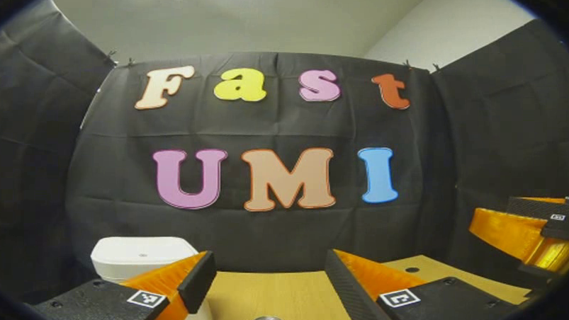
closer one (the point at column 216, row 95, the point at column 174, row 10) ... point at column 216, row 95
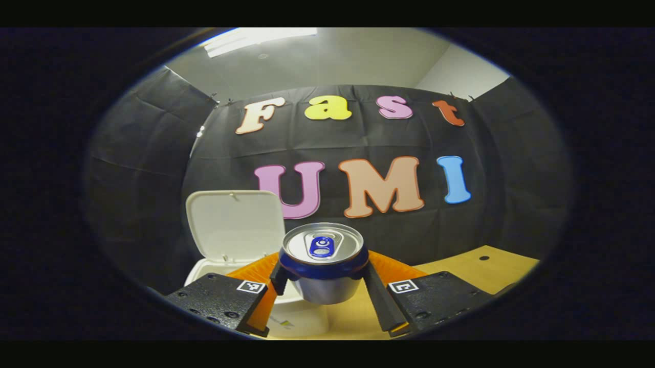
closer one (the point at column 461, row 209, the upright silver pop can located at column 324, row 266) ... upright silver pop can located at column 324, row 266
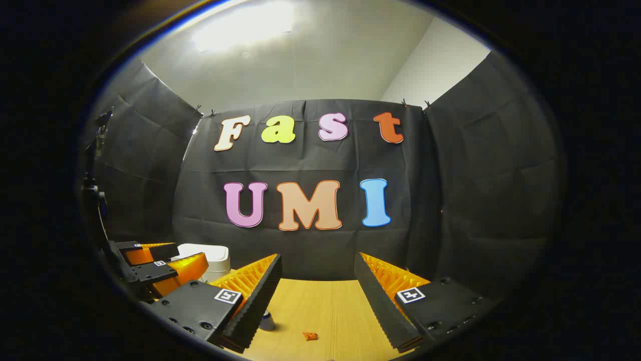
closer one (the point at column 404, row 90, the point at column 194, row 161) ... point at column 194, row 161
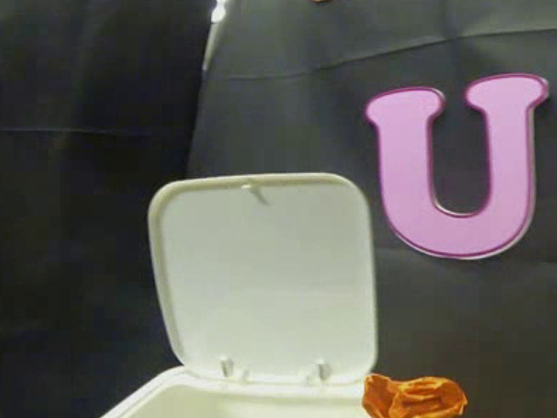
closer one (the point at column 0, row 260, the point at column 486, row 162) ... point at column 486, row 162
